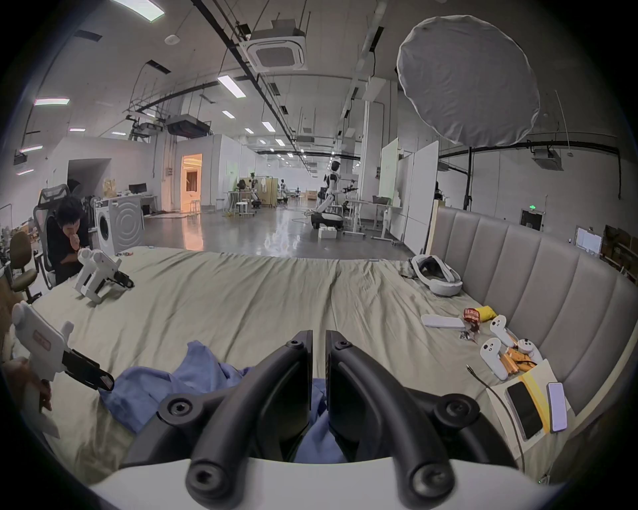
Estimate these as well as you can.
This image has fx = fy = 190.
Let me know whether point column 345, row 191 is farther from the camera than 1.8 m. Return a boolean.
True

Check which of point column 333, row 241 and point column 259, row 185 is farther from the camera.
Point column 259, row 185.

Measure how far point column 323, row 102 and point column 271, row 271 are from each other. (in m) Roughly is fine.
7.2 m.

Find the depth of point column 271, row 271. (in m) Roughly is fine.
0.8 m.

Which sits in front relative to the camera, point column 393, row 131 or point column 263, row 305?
Point column 263, row 305.

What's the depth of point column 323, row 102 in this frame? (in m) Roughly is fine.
5.3 m.

